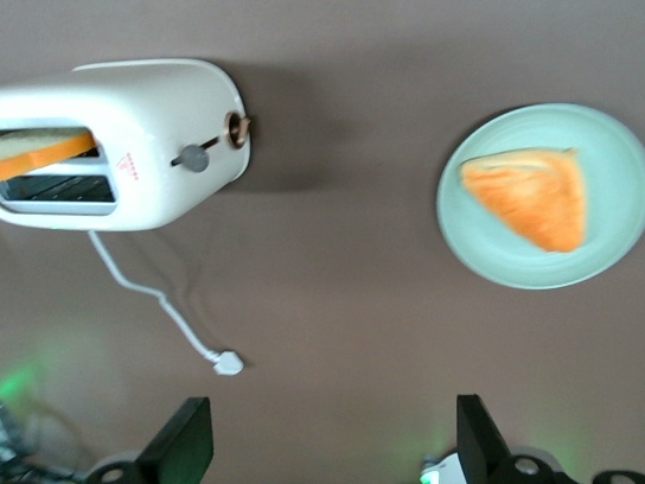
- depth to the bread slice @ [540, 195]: 0.427m
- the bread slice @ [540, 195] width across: 0.095m
